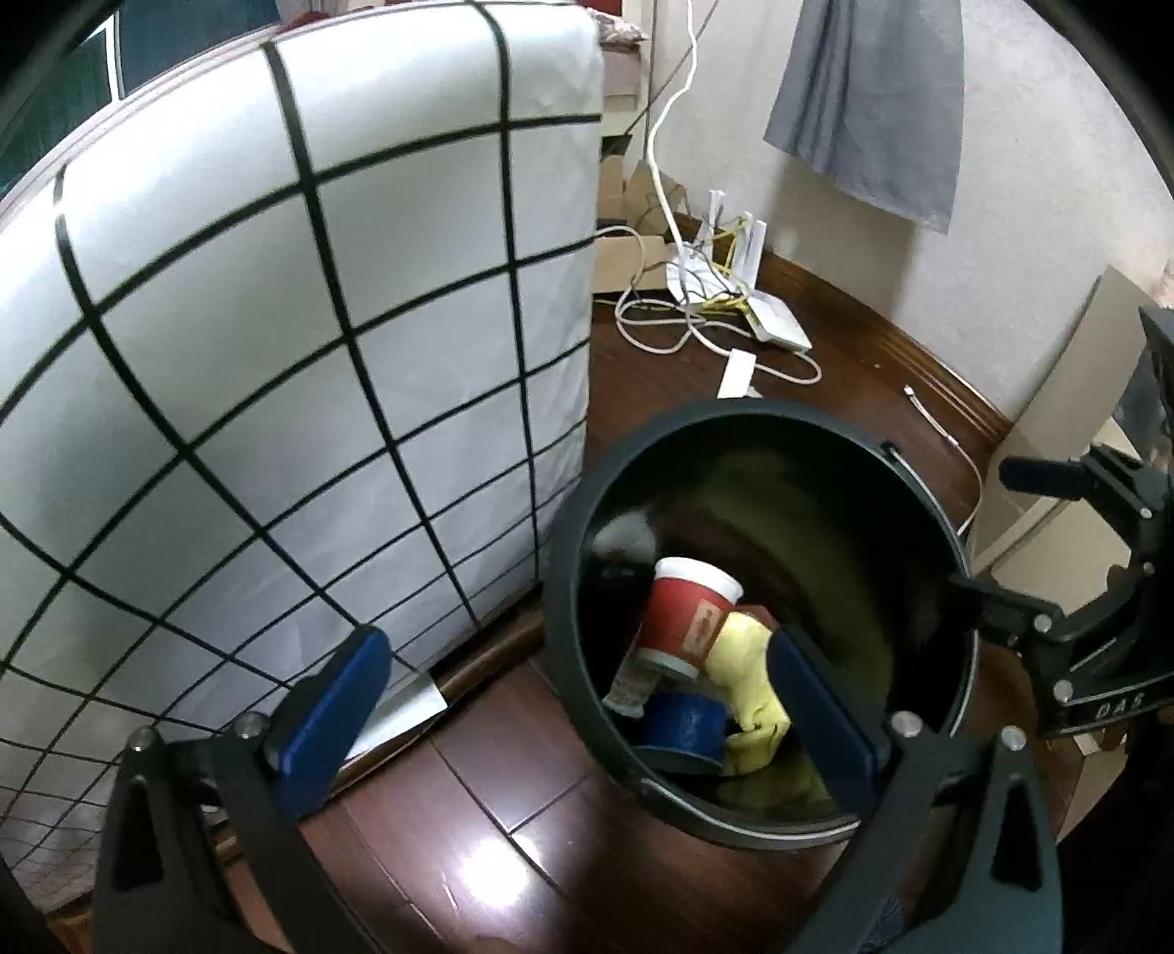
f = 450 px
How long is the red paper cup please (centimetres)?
about 8.4 cm

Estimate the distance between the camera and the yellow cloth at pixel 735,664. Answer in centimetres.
about 32.4 cm

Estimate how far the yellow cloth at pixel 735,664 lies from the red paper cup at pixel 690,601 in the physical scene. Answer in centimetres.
about 7.4 cm

